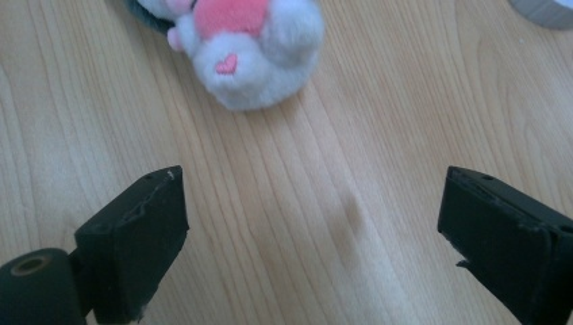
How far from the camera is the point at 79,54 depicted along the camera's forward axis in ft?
0.49

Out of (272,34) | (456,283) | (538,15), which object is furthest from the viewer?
(538,15)

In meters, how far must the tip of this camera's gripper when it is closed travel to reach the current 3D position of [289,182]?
0.03

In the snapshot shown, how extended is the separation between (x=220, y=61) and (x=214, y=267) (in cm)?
9.0

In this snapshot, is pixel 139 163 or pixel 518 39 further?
pixel 518 39

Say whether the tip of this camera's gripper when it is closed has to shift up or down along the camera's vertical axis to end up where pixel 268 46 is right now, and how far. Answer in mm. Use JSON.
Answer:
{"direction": "up", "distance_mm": 52}

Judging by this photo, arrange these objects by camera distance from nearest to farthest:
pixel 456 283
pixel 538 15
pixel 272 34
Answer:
pixel 272 34, pixel 456 283, pixel 538 15

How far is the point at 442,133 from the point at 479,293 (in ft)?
0.26

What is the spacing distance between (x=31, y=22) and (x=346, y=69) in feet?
0.54

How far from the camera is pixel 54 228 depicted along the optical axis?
0.13 m

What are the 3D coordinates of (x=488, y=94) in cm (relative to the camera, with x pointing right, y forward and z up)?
(11.1, 16.0, 3.7)

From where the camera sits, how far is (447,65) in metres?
0.16

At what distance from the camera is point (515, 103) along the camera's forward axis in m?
0.16

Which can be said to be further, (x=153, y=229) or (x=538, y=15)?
(x=538, y=15)

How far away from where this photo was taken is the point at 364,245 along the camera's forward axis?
0.14 metres

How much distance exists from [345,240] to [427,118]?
0.08m

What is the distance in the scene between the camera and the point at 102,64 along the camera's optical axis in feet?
0.49

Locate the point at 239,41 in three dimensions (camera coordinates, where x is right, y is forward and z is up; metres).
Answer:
(-0.018, 0.114, 0.047)

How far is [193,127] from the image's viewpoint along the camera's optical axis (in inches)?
5.75

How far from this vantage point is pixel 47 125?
0.14 metres

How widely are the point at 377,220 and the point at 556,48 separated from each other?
14.8 centimetres

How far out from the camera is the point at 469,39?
16.6 centimetres

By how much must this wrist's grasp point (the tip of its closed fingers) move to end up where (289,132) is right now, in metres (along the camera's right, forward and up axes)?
(-0.007, 0.036, 0.022)

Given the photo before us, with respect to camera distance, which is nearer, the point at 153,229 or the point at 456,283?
the point at 153,229

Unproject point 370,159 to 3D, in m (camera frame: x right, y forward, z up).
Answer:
(0.043, 0.149, 0.002)

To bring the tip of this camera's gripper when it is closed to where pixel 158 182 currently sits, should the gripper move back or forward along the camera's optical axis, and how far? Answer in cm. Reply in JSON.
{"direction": "back", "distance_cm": 3.2}

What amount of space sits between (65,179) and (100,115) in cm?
3.4
